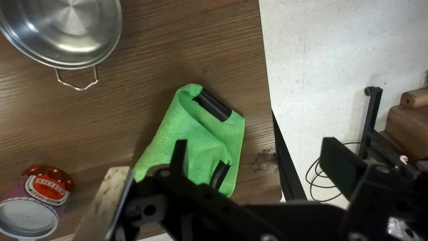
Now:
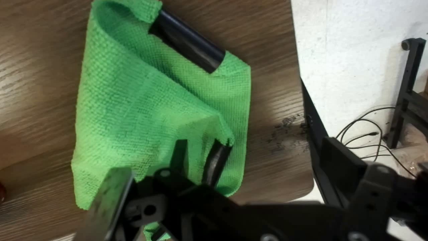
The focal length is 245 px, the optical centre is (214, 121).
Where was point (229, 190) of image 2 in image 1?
[225, 195]
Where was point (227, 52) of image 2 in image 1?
[232, 111]
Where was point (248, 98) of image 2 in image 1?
[242, 136]
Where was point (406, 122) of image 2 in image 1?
[370, 156]
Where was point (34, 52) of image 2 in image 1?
[124, 104]
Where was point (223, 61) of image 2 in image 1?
[230, 116]
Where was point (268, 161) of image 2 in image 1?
[251, 176]
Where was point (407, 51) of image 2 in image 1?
[368, 97]
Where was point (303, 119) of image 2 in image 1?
[274, 151]
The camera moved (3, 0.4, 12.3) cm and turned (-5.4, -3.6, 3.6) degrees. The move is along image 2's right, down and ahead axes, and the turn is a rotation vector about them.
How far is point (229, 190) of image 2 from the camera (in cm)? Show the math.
Match in image 1: (225, 195)
Lens distortion: small
With the camera's turn undone = (225, 195) rotated by (5.4, 3.6, -3.6) degrees = (244, 169)
Shift in y = 169 - 190 = -21 px
Pixels from centre = 169 - 121 = 48 px
Depth = (focal length × move down - pixels from centre × move ahead) / shift = (245 × 0.4 - 48 × 12.3) / (-21) = (98 - 590.4) / (-21) = -492.4 / (-21) = 23.4 cm
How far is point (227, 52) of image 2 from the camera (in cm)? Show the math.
Match in image 1: (232, 111)
Lens distortion: small
With the camera's turn undone = (232, 111) rotated by (5.4, 3.6, -3.6) degrees = (246, 86)
Shift in y = 86 - 52 = 34 px
Pixels from centre = 86 - 121 = -35 px
Depth = (focal length × move down - pixels from centre × move ahead) / shift = (245 × 0.4 - (-35) × 12.3) / 34 = (98 - (-430.5)) / 34 = 528.5 / 34 = 15.5 cm
